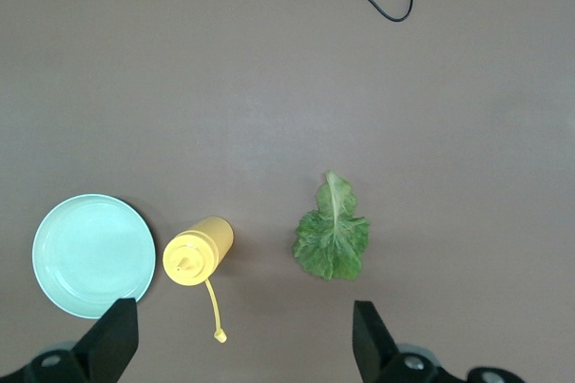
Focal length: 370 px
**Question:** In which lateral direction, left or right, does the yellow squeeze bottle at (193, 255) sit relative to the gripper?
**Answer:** Left, as far as I can tell.

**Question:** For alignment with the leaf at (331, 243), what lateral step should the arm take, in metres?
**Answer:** About 0.105 metres right, I think.

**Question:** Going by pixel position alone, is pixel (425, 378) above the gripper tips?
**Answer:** No.

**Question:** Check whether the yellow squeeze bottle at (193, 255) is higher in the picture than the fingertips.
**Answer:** Yes.

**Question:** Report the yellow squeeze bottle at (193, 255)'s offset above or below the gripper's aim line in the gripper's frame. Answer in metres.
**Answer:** It's 0.061 metres down.

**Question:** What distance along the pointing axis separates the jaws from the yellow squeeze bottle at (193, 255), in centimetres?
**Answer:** 25.7 centimetres.

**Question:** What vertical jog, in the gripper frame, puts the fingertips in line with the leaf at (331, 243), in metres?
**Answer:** The gripper should go 0.093 metres down.

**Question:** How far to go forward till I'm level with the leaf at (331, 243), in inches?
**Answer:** Looks like 15.9 inches.

